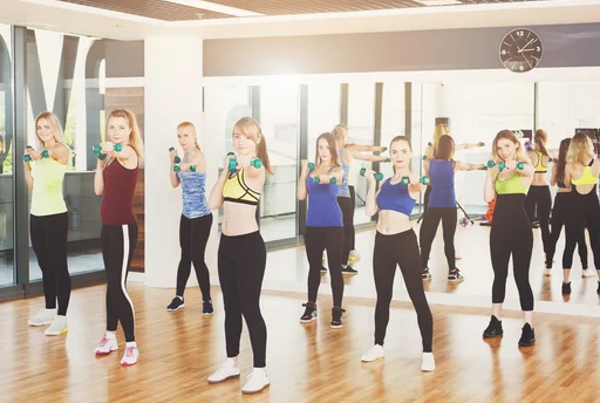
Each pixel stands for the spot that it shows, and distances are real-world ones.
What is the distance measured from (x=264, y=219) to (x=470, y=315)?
8.79 feet

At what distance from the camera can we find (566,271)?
8.55 metres

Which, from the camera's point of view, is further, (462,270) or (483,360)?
(462,270)

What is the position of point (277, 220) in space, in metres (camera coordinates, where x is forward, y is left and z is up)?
(10.15, 0.23, -0.20)

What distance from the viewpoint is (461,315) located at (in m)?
8.23

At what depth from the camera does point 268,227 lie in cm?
1011

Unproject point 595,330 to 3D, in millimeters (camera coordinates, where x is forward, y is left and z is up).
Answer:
(7595, -2241, -981)

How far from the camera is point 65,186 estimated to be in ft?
31.4

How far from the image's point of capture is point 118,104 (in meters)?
10.0

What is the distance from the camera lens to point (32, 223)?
7205 millimetres

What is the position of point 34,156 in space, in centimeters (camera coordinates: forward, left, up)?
(702, 186, 32)

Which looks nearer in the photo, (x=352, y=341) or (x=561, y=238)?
(x=352, y=341)

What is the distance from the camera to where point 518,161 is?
6820 mm

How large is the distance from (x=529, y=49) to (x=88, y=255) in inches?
183

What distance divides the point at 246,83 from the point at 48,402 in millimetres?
4793

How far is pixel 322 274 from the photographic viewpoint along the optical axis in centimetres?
965

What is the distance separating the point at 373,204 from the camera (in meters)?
6.36

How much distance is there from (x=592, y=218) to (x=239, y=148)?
157 inches

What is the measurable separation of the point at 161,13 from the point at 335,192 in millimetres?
2262

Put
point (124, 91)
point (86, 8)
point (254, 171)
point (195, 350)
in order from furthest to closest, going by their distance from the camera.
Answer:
1. point (124, 91)
2. point (86, 8)
3. point (195, 350)
4. point (254, 171)

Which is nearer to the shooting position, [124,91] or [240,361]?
[240,361]

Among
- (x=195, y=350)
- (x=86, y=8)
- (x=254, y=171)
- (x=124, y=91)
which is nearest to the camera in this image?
(x=254, y=171)

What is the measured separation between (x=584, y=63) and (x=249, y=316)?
414 cm
